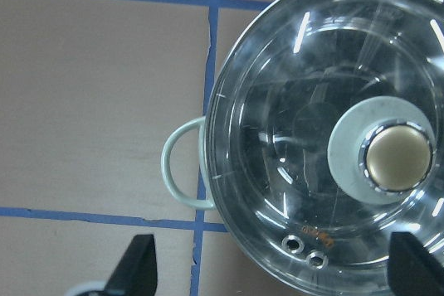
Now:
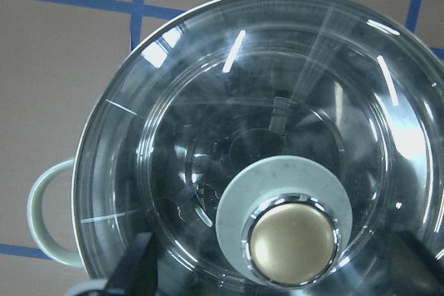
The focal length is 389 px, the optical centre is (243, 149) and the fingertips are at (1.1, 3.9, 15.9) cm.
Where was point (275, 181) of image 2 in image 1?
[375, 117]
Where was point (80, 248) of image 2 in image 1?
[212, 191]
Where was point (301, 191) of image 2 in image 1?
[398, 121]
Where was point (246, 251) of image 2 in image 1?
[362, 169]
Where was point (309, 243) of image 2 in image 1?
[413, 156]
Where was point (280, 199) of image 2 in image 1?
[385, 126]
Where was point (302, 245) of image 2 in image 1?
[407, 156]
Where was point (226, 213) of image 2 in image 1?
[337, 145]
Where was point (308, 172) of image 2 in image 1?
[399, 108]
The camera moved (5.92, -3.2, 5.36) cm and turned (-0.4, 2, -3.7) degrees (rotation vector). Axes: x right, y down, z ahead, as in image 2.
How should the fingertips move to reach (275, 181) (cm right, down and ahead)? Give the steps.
Match in image 1: (375, 117)
Lens distortion: small
Corrected for the turn = (375, 117) rotated by (0.4, -2, 3.7) degrees = (362, 123)
Disparity in x = 362 − 275 = 87 px
Pixels from centre = 362 − 243 = 119 px
Depth = (focal length × move right − pixels from centre × move ahead) / disparity = (389 × 5.92 − 119 × 5.36) / 87 = (2302.88 − 637.84) / 87 = 1665.04 / 87 = 19.1 cm
Right of the camera = (x − centre x) × depth / focal length = (275 − 243) × 19.1 / 389 = 1.6 cm
Down from the camera = (y − centre y) × depth / focal length = (181 − 149) × 19.1 / 389 = 1.6 cm
Offset = (right, down, depth) − fingertips = (1.6, 1.6, 19.1) − (1.1, 3.9, 15.9) = (0.5, -2.3, 3.2) cm
Between the fingers? no
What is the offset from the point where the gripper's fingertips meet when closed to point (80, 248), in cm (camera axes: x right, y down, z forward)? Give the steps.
Match in image 1: (212, 191)
Lens distortion: small
Corrected for the turn = (212, 191) rotated by (0.4, -2, 3.7) degrees = (196, 186)
Disparity in x = 196 − 80 = 116 px
Pixels from centre = 196 − 243 = -47 px
Depth = (focal length × move right − pixels from centre × move ahead) / disparity = (389 × 5.92 − (-47) × 5.36) / 116 = (2302.88 − (-251.92)) / 116 = 2554.8 / 116 = 22.0 cm
Right of the camera = (x − centre x) × depth / focal length = (80 − 243) × 22.0 / 389 = -9.2 cm
Down from the camera = (y − centre y) × depth / focal length = (248 − 149) × 22.0 / 389 = 5.6 cm
Offset = (right, down, depth) − fingertips = (-9.2, 5.6, 22.0) − (1.1, 3.9, 15.9) = (-10.3, 1.7, 6.1) cm
Between the fingers? no
